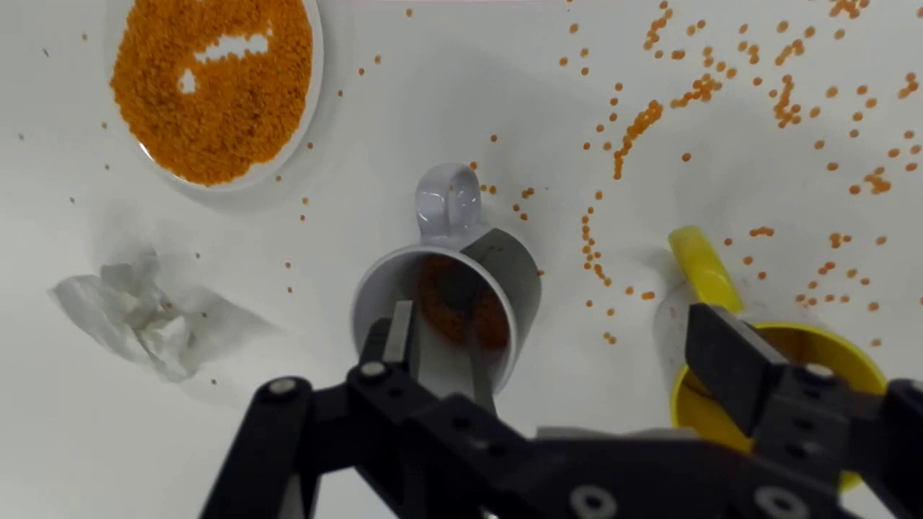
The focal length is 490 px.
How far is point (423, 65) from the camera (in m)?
0.320
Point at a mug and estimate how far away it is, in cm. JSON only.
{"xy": [459, 238], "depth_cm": 25.3}
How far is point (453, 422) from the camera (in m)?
0.091
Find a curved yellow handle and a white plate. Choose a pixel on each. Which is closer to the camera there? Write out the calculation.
Curved yellow handle: at (694, 253), depth ≈ 22.9 cm
White plate: at (264, 170), depth ≈ 35.3 cm
Depths: 22.9 < 35.3
Answer: curved yellow handle
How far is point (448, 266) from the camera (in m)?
0.325
